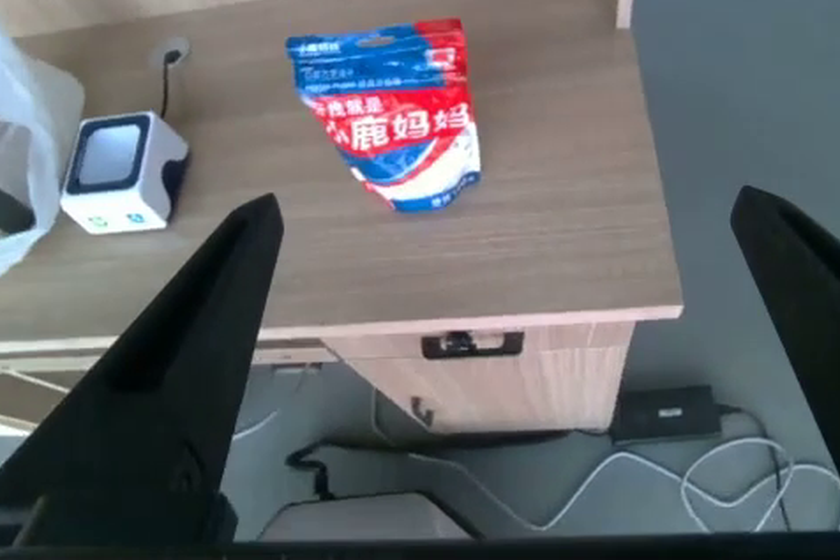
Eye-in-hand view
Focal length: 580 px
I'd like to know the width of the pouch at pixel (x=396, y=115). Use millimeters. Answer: 130 mm
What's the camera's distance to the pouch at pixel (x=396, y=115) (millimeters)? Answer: 487 mm
